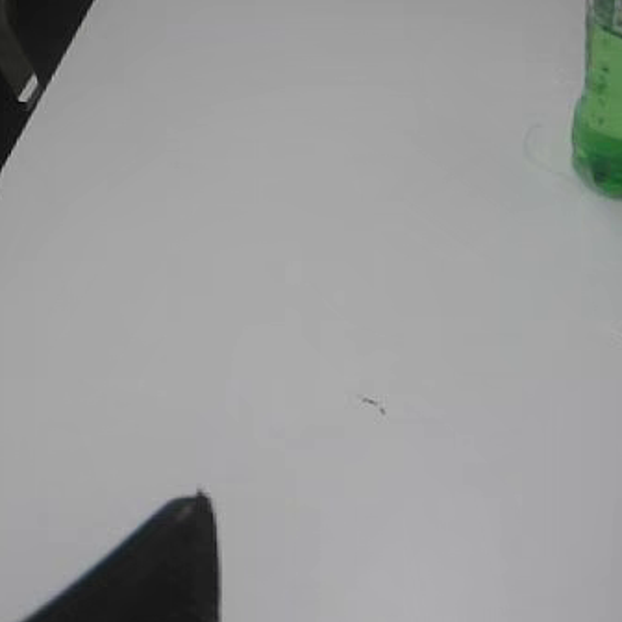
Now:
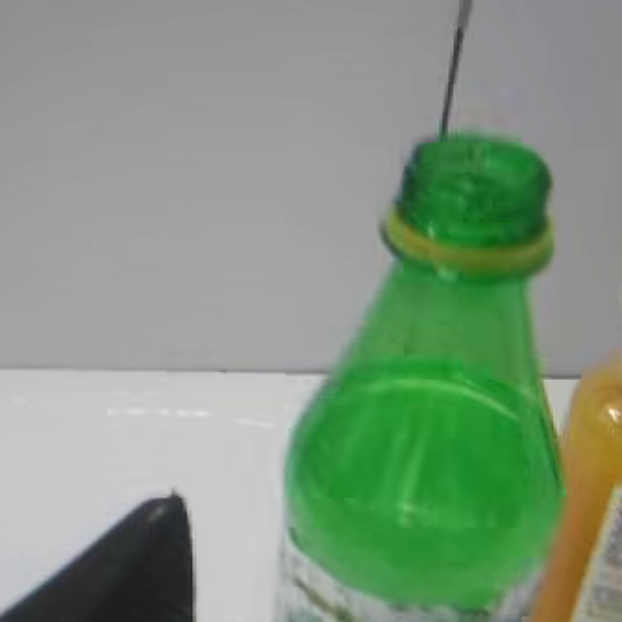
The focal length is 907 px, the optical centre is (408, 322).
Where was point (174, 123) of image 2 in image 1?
out of view
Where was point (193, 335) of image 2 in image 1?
out of view
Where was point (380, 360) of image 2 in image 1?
out of view
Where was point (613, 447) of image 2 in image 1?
out of view
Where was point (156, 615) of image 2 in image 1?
on the gripper
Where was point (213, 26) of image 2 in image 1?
out of view
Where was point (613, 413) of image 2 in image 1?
out of view
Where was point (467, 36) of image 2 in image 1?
out of view
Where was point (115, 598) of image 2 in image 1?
on the gripper
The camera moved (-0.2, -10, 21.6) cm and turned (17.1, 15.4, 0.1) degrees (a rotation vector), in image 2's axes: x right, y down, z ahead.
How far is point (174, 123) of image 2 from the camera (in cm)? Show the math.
Match in image 1: out of view, so can't triangulate
Estimated depth: about 40.2 cm
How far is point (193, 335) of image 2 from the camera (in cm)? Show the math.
Match in image 1: out of view, so can't triangulate
Estimated depth: about 46.9 cm
